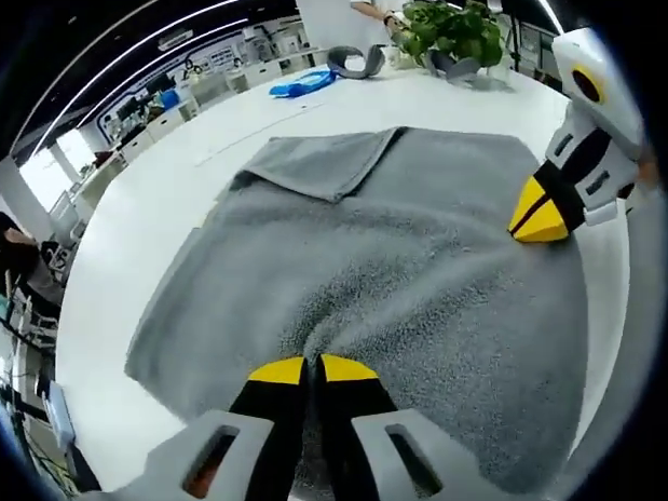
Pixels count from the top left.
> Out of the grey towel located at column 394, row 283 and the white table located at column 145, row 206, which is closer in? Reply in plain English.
It's the grey towel.
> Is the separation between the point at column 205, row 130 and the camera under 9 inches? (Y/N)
N
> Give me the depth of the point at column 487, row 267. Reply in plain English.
Maybe 4.9 inches.
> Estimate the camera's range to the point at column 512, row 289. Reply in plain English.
That's 4.4 inches.
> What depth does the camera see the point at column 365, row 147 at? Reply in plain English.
It's 8.7 inches away.
